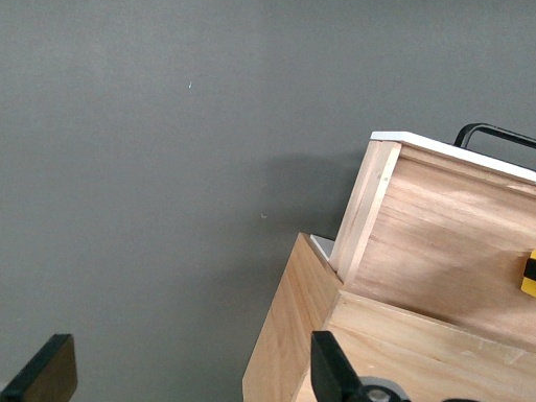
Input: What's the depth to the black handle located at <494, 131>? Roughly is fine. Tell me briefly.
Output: Around 0.40 metres.
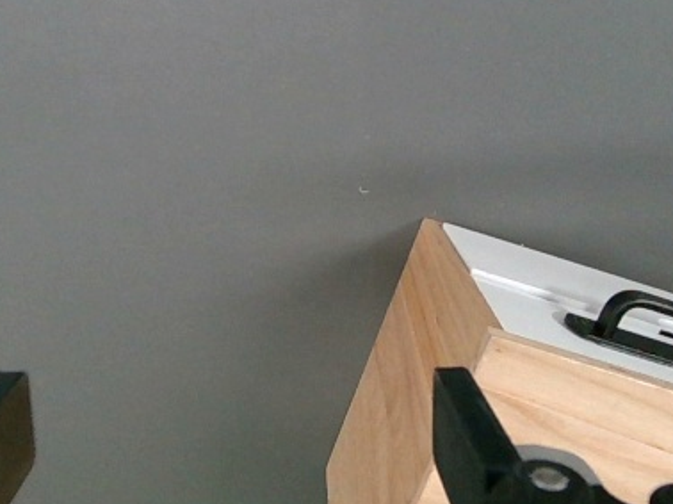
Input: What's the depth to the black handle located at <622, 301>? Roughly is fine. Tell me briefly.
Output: Around 0.42 metres.
